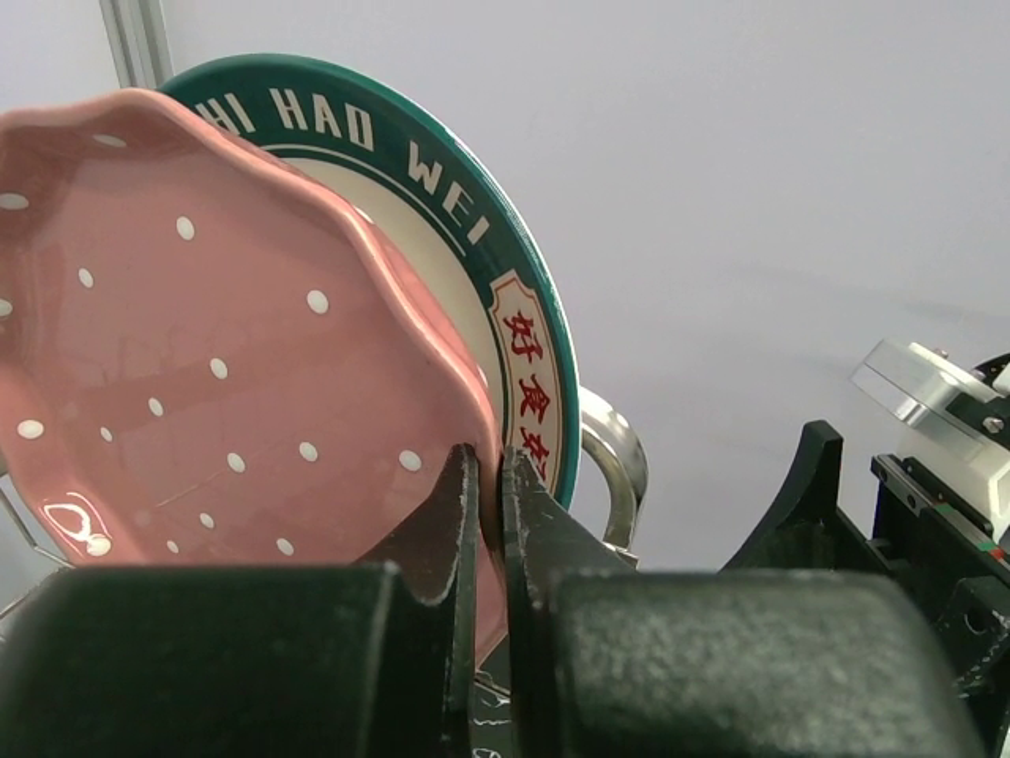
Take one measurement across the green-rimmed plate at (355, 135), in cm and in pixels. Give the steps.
Real span ~ 13.5 cm
Edge pixels: (253, 55), (578, 392)
Span in pixels = sqrt((578 - 253)**2 + (392 - 55)**2) = 468 px
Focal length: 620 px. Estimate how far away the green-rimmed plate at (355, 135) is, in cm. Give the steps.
Depth = focal length * real span / span in pixels = 620 * 13.5 / 468 = 17.9 cm
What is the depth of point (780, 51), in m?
0.37
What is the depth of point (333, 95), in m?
0.17
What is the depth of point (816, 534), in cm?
31.3
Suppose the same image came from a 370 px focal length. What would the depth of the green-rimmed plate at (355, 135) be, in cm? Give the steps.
Depth = focal length * real span / span in pixels = 370 * 13.5 / 468 = 10.7 cm
